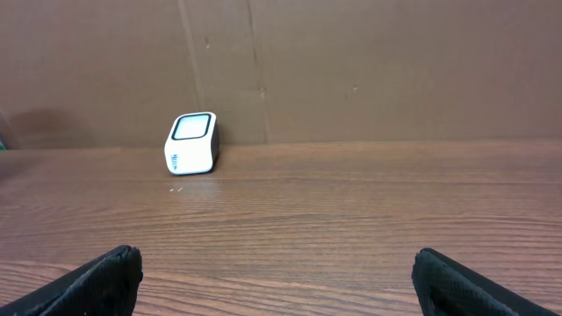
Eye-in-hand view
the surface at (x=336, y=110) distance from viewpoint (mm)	592
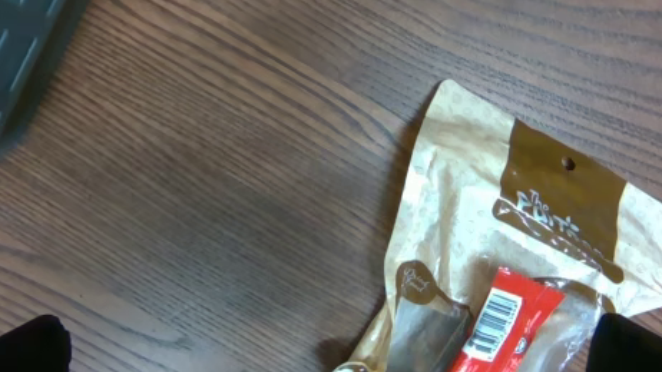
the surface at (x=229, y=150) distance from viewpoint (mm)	246
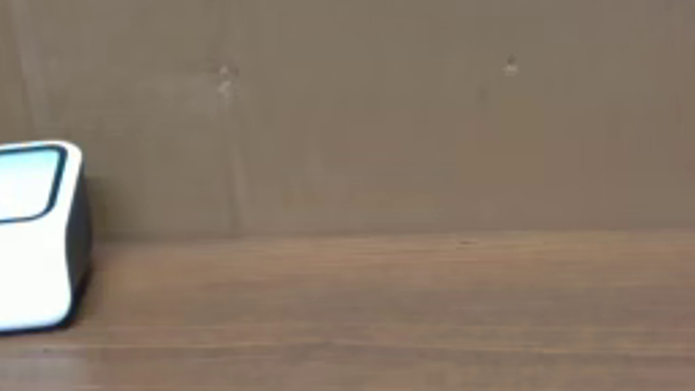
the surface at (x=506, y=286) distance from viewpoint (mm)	547
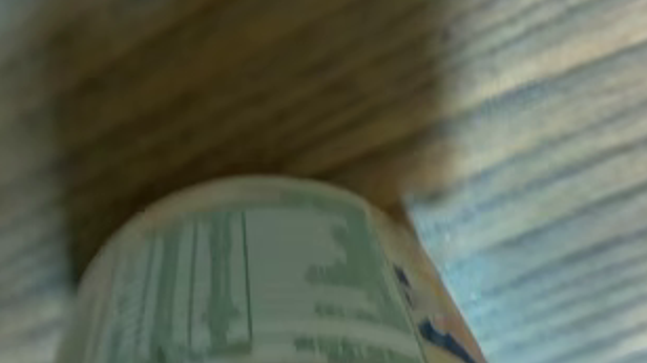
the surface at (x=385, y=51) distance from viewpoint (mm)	109
